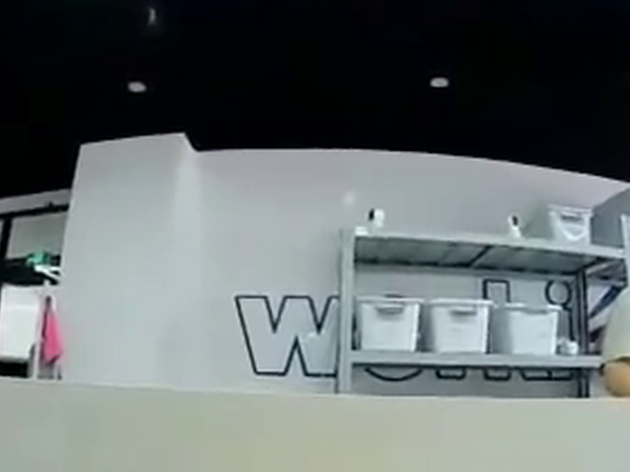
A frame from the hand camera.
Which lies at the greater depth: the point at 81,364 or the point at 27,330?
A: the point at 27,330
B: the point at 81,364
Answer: A: the point at 27,330
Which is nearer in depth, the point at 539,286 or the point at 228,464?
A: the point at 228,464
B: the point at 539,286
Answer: A: the point at 228,464
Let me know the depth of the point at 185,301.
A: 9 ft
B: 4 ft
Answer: A: 9 ft
